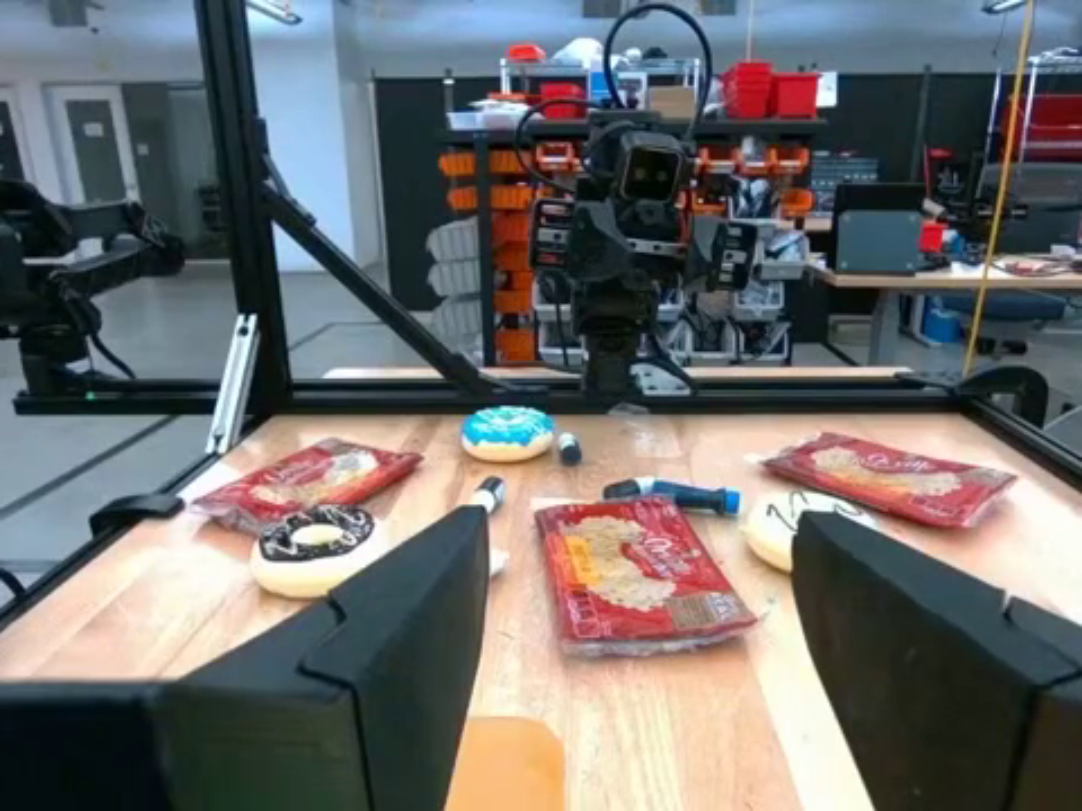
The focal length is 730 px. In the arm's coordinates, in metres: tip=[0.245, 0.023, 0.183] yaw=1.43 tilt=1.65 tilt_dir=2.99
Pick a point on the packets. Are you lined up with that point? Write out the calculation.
Packets: pixel (636, 571)
Spot straight below the gripper: below the picture
Offset right in the picture: about 0.027 m
Offset up in the picture: about 0.291 m
Picture right, in the arm's axes = (cos(yaw), sin(yaw)) = (cos(1.43), sin(1.43)) = (0.140, 0.990)
Picture up, in the arm's axes = (-sin(yaw), cos(yaw)) = (-0.990, 0.140)
Move = offset right * picture right + offset up * picture up = 0.027 * (0.140, 0.990) + 0.291 * (-0.990, 0.140) = (-0.284, 0.067) m
New position = tip + move = (0.245, 0.023) + (-0.284, 0.067) = (-0.039, 0.090) m
Distance to move = sqrt((-0.284)^2 + 0.067^2) = 0.292 m
Lined up (within 0.02 m)? 0.292 >= 0.02, so no
